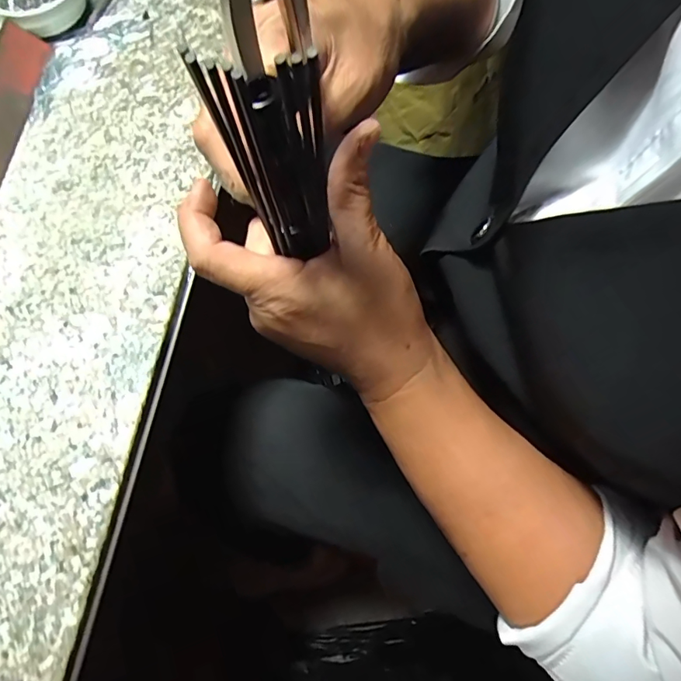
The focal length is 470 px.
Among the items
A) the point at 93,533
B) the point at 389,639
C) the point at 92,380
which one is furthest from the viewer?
the point at 389,639

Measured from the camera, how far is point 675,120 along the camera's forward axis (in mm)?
180

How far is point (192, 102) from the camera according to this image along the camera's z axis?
341mm

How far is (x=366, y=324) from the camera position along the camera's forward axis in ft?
0.69

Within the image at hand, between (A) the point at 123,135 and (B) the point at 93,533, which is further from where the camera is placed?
(A) the point at 123,135

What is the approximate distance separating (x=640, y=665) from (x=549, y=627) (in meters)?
0.03

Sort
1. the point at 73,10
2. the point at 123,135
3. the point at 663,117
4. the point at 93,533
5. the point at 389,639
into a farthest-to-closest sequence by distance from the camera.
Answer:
the point at 389,639, the point at 73,10, the point at 123,135, the point at 93,533, the point at 663,117

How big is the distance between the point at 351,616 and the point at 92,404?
2.602 ft

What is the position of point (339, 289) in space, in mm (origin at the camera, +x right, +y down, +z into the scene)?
(-1, -21, 204)

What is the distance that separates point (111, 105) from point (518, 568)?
15.42 inches

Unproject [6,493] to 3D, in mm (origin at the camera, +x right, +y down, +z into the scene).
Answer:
(-171, 78, 225)

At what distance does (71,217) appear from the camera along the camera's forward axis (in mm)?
299

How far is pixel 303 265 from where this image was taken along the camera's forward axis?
0.658ft

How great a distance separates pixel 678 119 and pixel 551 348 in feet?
0.31

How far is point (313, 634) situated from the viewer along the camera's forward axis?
853mm

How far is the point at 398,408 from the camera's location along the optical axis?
0.23 metres

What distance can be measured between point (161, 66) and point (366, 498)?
0.36 m

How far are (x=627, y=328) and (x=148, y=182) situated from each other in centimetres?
28.3

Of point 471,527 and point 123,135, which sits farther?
point 123,135

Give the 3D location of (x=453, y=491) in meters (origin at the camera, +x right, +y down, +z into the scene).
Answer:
(0.053, 0.072, 0.228)

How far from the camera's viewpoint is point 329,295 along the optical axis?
202 millimetres

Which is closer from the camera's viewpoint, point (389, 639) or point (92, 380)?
point (92, 380)

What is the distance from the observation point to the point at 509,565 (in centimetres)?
22.1
